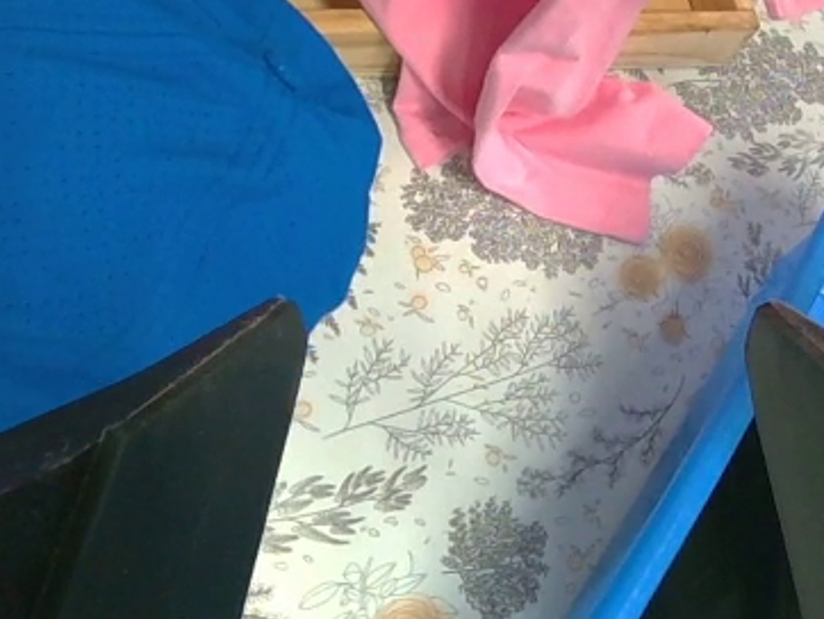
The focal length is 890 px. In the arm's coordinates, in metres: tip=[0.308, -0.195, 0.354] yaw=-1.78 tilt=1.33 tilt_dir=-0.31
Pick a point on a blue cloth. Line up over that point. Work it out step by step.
Blue cloth: pixel (117, 149)
Going straight down, the gripper lands at: (278, 517)
Error right in the picture ≈ -0.079 m
Error up in the picture ≈ 0.069 m
Picture right, in the arm's axes = (cos(yaw), sin(yaw)) = (cos(-1.78), sin(-1.78)) = (-0.208, -0.978)
Picture up, in the arm's axes = (-sin(yaw), cos(yaw)) = (0.978, -0.208)
Move = error right * picture right + error up * picture up = -0.079 * (-0.208, -0.978) + 0.069 * (0.978, -0.208) = (0.084, 0.063) m
New position = tip + move = (0.308, -0.195) + (0.084, 0.063) = (0.392, -0.132) m
Distance to move = sqrt(0.084^2 + 0.063^2) = 0.105 m
Lined up before the move (within 0.02 m)? 0.105 >= 0.02, so no
